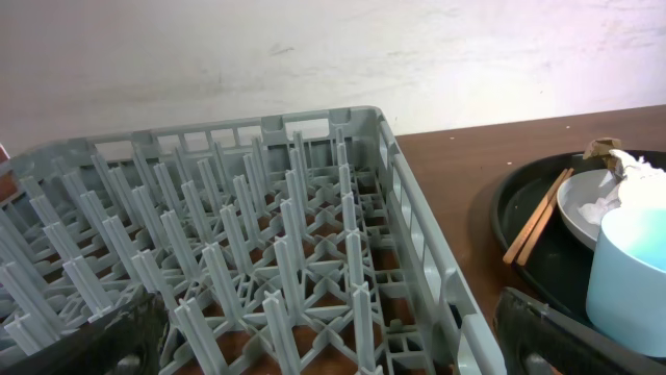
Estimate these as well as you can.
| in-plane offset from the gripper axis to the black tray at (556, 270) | Right by 20.7 cm and down by 13.3 cm. |
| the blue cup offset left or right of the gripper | Right by 19.5 cm. |
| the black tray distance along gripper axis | 17.6 cm. |
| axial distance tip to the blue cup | 9.5 cm. |
